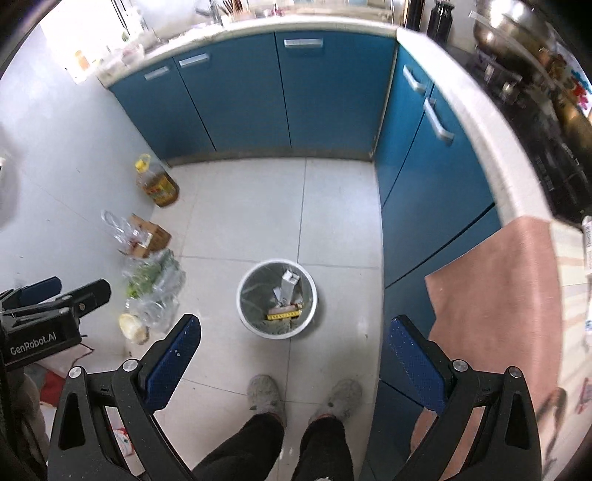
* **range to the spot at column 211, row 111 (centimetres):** 84.9
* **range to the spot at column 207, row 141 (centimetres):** 103.9
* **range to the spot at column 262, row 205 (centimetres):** 108.1
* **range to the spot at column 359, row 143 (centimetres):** 96.4
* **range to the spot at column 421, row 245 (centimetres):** 49.3
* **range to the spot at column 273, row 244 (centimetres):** 101.0
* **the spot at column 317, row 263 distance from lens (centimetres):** 96.6
